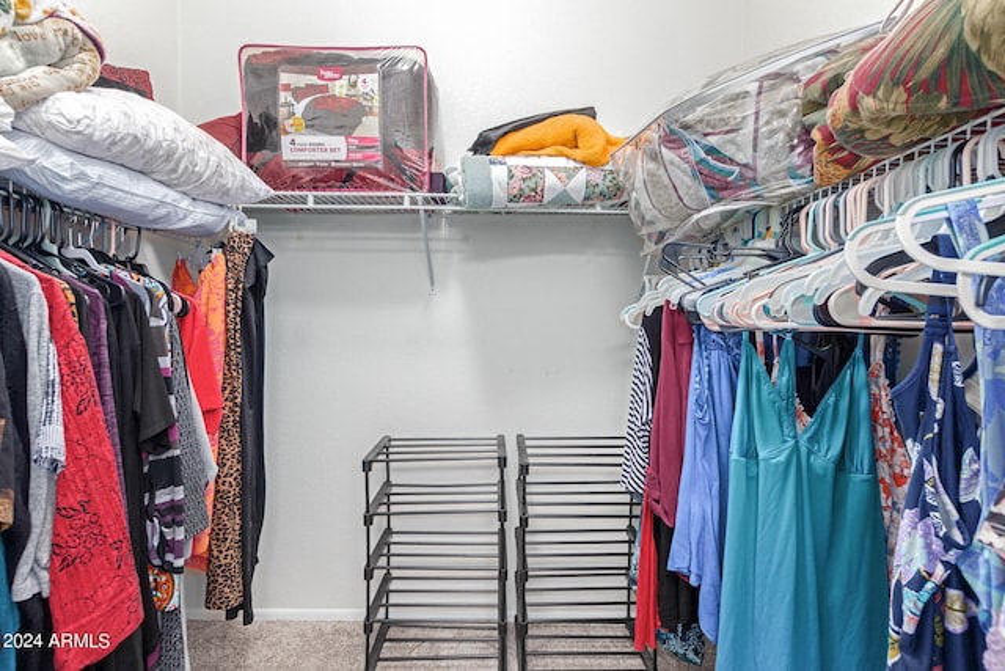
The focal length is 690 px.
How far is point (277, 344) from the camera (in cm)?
228.2
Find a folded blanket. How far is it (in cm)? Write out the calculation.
Pixel: (536, 183)
Endpoints: (460, 179), (624, 189)
Apparent size = √((624 - 460)² + (189 - 179)²) = 164 px
True size ≈ 46.9 cm
Distance from the camera = focal length × true size / apparent size = 690 × 46.9 / 164 = 197.3 cm
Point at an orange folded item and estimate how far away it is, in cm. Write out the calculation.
Pixel: (561, 140)
Endpoints: (500, 140), (622, 140)
Apparent size = 622 - 500 = 122 px
True size ≈ 36.5 cm
Distance from the camera = focal length × true size / apparent size = 690 × 36.5 / 122 = 206.4 cm
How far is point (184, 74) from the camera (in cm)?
224.6
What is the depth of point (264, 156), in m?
1.989
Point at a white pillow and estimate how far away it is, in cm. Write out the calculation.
Pixel: (143, 142)
Endpoints: (30, 107), (269, 189)
Apparent size = √((269 - 30)² + (189 - 107)²) = 253 px
True size ≈ 54.5 cm
Distance from the camera = focal length × true size / apparent size = 690 × 54.5 / 253 = 148.6 cm
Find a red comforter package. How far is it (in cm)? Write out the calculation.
Pixel: (338, 118)
Endpoints: (244, 106), (434, 129)
Apparent size = √((434 - 244)² + (129 - 106)²) = 191 px
True size ≈ 54.3 cm
Distance from the camera = focal length × true size / apparent size = 690 × 54.3 / 191 = 196.2 cm
